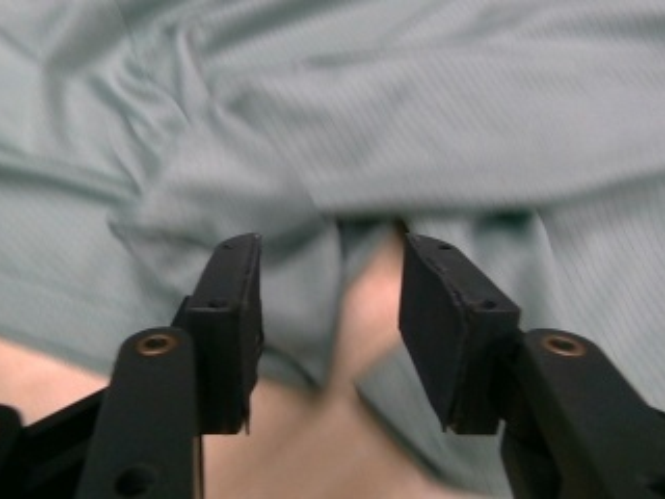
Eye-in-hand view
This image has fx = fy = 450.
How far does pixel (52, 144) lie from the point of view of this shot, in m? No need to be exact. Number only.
0.16
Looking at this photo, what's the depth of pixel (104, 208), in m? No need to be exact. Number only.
0.15
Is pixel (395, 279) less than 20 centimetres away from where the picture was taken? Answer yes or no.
Yes
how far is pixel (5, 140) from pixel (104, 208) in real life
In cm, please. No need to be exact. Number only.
5
